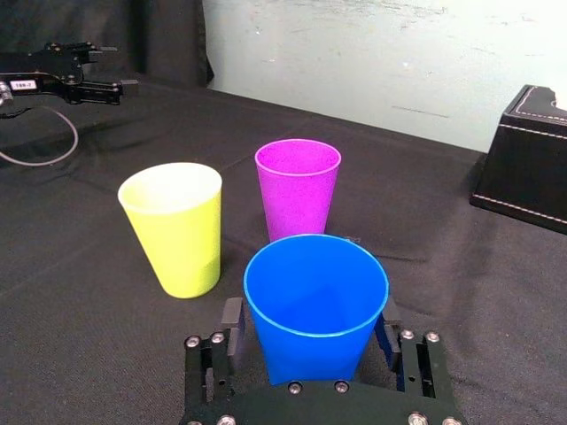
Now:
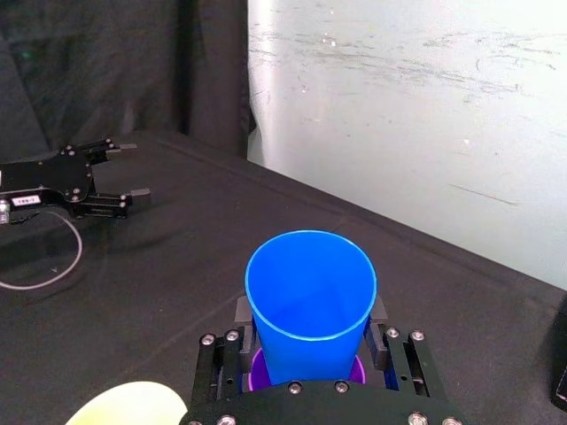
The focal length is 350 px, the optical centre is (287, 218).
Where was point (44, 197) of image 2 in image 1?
[40, 84]
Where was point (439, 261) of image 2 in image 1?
[386, 141]
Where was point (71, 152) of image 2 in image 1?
[57, 48]
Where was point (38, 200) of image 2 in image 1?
[34, 86]
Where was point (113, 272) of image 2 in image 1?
[107, 162]
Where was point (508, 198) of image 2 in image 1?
[440, 112]
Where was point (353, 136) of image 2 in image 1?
[306, 72]
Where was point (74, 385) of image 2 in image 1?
[97, 225]
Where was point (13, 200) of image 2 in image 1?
[11, 83]
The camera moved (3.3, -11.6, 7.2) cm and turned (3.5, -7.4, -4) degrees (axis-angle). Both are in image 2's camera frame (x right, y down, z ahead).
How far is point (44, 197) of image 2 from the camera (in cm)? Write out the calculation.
In image 1: (40, 84)
Lens distortion: small
Without the rotation = (40, 84) rotated by (-3.5, 7.4, 4) degrees = (115, 103)
Shift in y = 103 - 197 = -94 px
Pixels from centre = 103 - 218 = -115 px
Depth = (focal length × move down - pixels from centre × move ahead) / shift = (350 × (-11.6) - (-115) × 7.2) / (-94) = (-4060 - (-828)) / (-94) = -3232 / (-94) = 34.4 cm
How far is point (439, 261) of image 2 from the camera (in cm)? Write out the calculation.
In image 1: (386, 141)
Lens distortion: small
Without the rotation = (386, 141) rotated by (-3.5, 7.4, 4) degrees = (440, 169)
Shift in y = 169 - 261 = -92 px
Pixels from centre = 169 - 218 = -49 px
Depth = (focal length × move down - pixels from centre × move ahead) / shift = (350 × (-11.6) - (-49) × 7.2) / (-92) = (-4060 - (-352.8)) / (-92) = -3707.2 / (-92) = 40.3 cm
